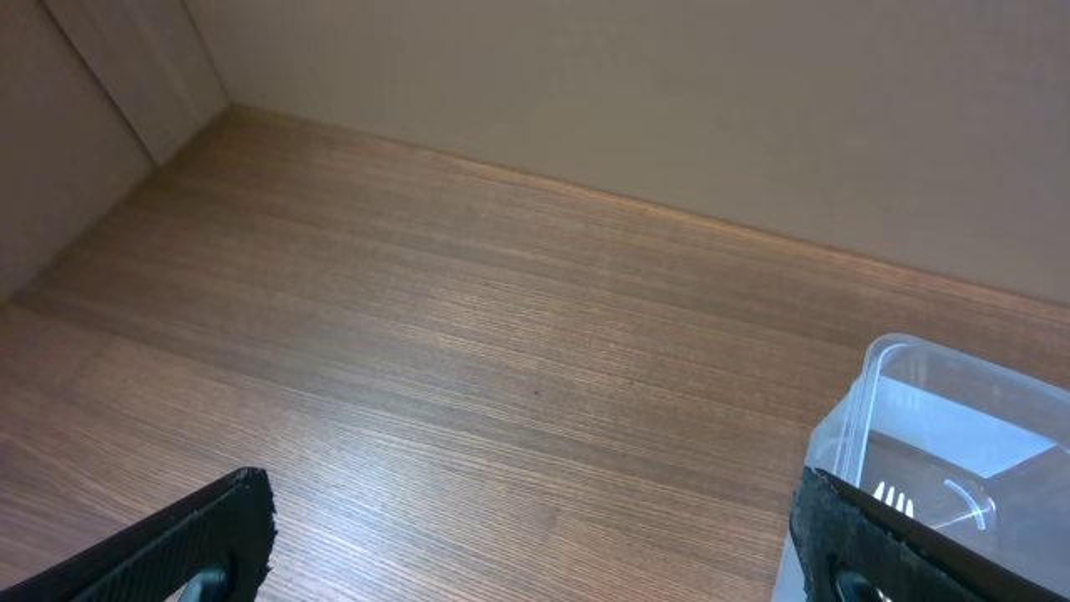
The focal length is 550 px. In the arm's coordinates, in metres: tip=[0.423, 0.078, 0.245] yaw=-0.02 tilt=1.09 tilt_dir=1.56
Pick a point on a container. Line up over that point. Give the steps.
Container: pixel (942, 435)
Spot straight below the gripper: below the image
Error right in the image ≈ 0.248 m
Error up in the image ≈ 0.102 m
Image right, in the arm's axes = (cos(yaw), sin(yaw)) = (cos(-0.02), sin(-0.02)) = (1.000, -0.020)
Image up, in the arm's axes = (-sin(yaw), cos(yaw)) = (0.020, 1.000)
Move = error right × image right + error up × image up = 0.248 × (1.000, -0.020) + 0.102 × (0.020, 1.000) = (0.250, 0.097) m
Goal = tip + move = (0.423, 0.078) + (0.250, 0.097) = (0.673, 0.175) m
Length of the move = √(0.250² + 0.097²) = 0.268 m
Lined up before moving (within 0.02 m)? 0.268 ≥ 0.02, so no
